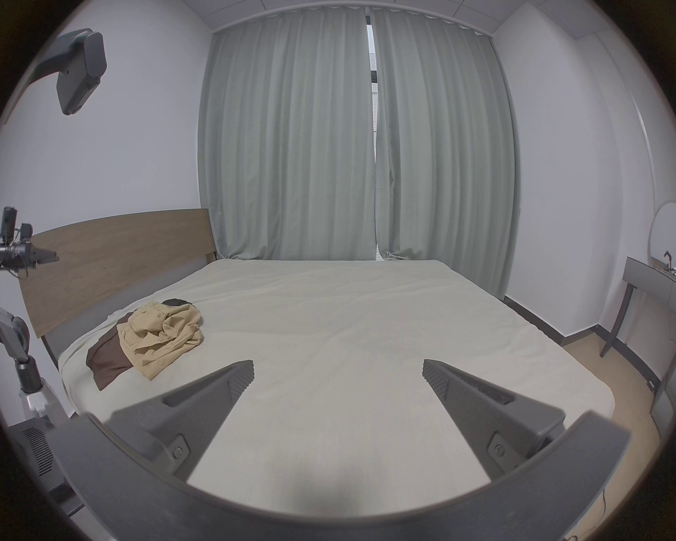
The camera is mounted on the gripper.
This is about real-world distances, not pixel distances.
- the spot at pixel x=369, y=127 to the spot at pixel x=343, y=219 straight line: 0.744 meters.
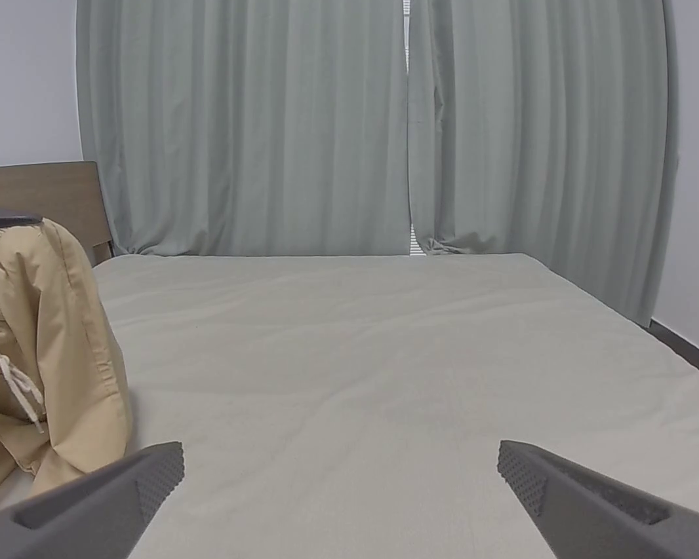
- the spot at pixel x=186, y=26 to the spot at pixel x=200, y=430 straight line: 1.568 meters.
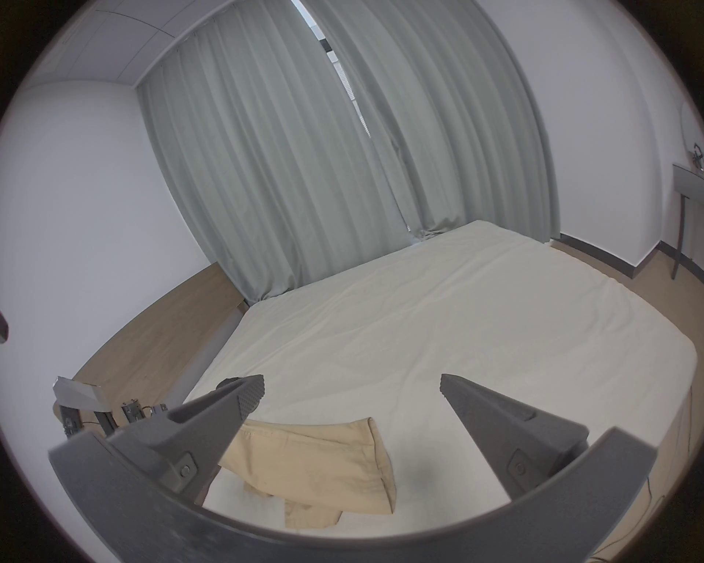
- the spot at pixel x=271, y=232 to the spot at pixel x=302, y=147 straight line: 0.605 meters.
